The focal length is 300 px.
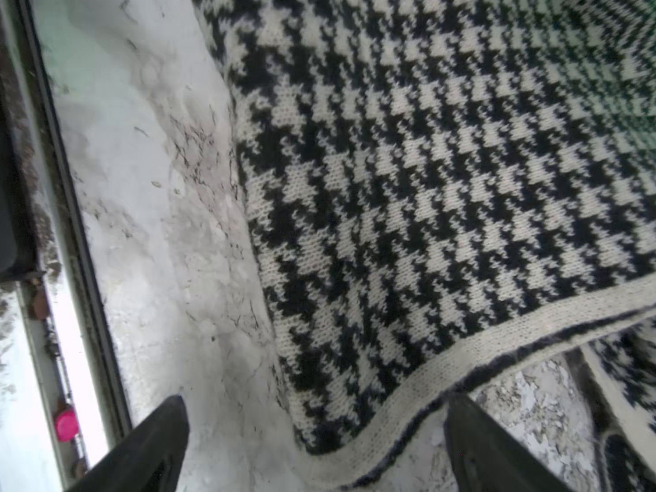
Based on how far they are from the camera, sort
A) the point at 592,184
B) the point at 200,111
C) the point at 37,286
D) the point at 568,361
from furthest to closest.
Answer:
the point at 568,361, the point at 592,184, the point at 200,111, the point at 37,286

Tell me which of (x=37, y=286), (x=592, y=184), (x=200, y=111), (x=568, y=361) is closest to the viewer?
(x=37, y=286)

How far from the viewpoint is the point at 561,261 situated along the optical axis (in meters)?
0.18

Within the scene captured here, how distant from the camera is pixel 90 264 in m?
0.13

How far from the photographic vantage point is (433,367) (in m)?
0.15

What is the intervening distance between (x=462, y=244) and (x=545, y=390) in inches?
4.91

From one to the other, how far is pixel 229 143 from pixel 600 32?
276 mm

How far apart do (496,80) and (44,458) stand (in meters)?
0.29

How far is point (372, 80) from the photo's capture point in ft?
0.53

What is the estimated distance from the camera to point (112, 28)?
0.461 feet

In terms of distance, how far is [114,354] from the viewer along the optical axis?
12.6cm

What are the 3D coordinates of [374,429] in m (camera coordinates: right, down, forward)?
(0.020, 0.075, 0.130)

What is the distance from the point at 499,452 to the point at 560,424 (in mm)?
193

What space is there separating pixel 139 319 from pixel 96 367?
2.4cm

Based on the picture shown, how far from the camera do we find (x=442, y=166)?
0.18m

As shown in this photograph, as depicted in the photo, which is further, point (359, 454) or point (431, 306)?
point (431, 306)

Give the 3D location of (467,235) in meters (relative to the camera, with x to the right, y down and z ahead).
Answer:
(0.078, -0.005, 0.172)

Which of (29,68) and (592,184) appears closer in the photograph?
(29,68)

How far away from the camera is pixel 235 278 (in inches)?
5.82

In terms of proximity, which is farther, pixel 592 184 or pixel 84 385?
pixel 592 184

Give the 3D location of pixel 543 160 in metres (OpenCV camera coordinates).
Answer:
(0.131, -0.049, 0.191)

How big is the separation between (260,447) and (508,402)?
15.9cm

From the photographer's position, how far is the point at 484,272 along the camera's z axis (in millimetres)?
170
